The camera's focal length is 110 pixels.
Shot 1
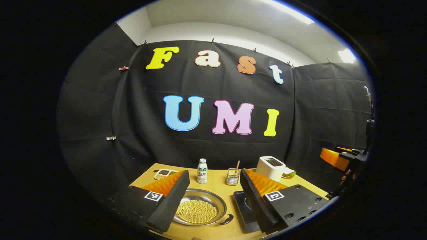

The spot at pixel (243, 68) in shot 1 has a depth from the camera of 87.8 centimeters.
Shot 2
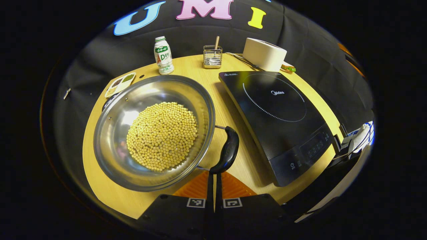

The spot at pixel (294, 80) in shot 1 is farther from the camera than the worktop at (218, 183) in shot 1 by 28.6 centimeters.
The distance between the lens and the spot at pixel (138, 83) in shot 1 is 78.2 centimeters.
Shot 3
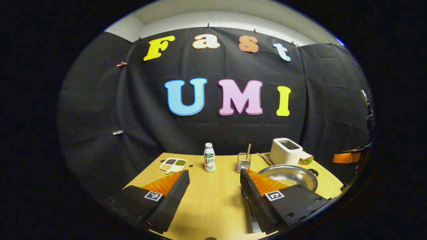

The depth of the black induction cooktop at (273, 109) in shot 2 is 20.8 centimeters.
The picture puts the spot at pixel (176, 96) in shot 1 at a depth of 83.6 centimeters.
